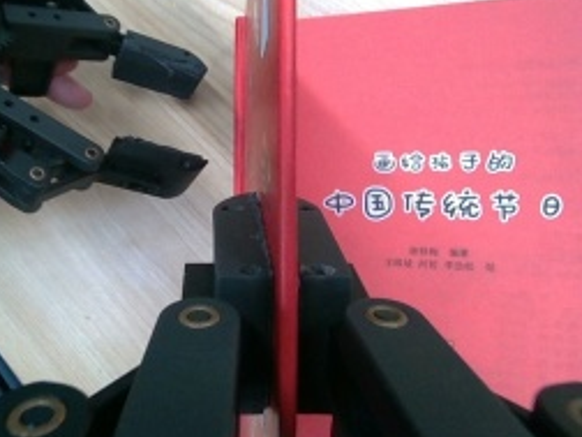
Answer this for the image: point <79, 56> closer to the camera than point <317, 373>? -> Nope.
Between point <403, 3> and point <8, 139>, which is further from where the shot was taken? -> point <403, 3>
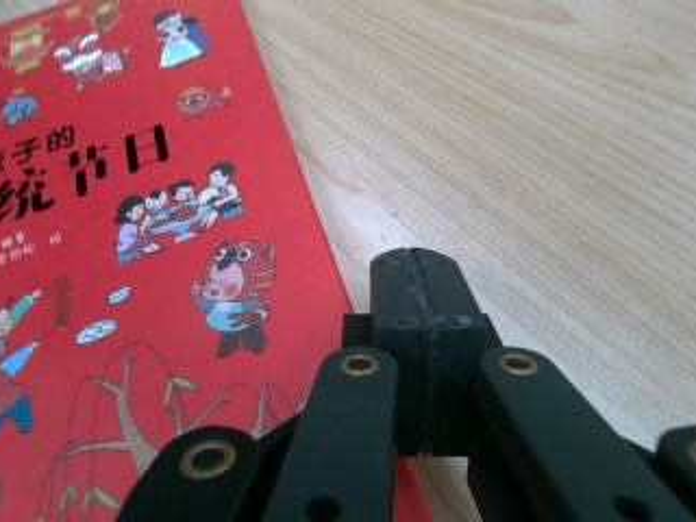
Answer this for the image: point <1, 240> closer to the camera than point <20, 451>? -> Nope.
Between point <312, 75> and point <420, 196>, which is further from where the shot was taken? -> point <312, 75>
